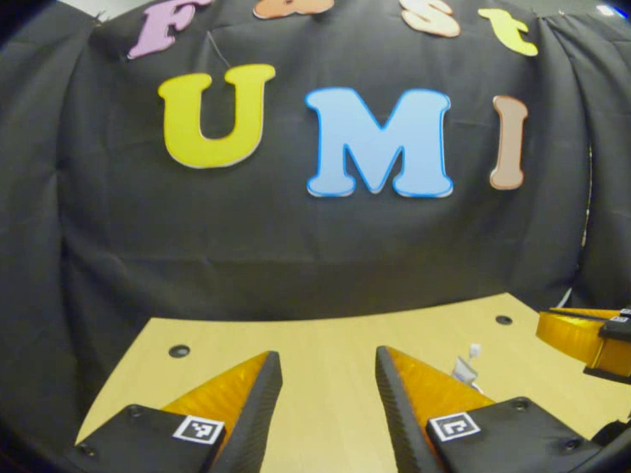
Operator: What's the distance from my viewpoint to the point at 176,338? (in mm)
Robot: 684 millimeters.
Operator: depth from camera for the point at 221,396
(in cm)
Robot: 9.1 centimeters.
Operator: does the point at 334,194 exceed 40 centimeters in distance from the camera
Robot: Yes.
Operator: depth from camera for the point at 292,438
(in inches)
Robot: 14.7 inches.
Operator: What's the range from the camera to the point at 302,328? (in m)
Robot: 0.768 meters.
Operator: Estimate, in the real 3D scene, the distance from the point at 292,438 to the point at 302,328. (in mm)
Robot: 412 millimeters.
